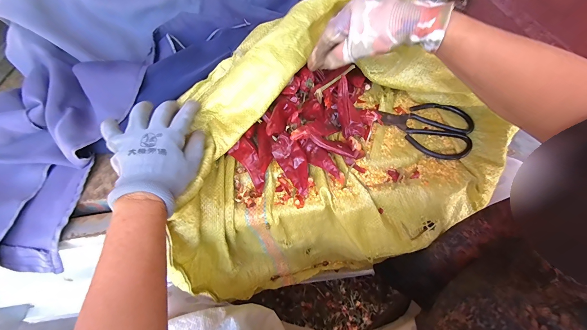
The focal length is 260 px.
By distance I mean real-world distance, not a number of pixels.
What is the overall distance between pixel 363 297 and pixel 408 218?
0.441 meters

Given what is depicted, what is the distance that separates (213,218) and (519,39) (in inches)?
15.51

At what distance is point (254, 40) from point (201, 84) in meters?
0.117

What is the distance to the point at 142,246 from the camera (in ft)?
0.760

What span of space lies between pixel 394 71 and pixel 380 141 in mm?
116

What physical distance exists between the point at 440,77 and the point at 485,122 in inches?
4.06

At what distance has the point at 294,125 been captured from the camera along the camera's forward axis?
0.386 m

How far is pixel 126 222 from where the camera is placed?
9.67 inches

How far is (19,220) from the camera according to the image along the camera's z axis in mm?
367

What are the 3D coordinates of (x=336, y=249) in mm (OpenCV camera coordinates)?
(75, 147, 456)

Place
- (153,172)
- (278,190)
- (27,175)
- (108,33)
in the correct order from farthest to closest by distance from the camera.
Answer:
(108,33)
(27,175)
(278,190)
(153,172)

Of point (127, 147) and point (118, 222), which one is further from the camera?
point (127, 147)

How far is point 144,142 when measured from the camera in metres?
0.297

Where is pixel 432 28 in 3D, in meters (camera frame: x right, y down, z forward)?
(0.143, -0.140, 0.267)

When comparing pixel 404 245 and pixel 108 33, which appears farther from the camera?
pixel 108 33

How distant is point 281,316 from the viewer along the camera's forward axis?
0.731m

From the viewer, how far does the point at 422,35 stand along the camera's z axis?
276 millimetres

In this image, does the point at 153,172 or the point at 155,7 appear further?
the point at 155,7

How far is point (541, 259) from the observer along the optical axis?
9.37 inches

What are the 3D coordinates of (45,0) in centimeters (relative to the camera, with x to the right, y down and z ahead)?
(-41.8, -27.8, 44.0)

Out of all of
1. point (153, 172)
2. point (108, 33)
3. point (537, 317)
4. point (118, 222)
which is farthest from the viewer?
point (108, 33)

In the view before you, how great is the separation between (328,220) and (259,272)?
0.175 meters

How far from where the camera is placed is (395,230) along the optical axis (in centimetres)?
37.3
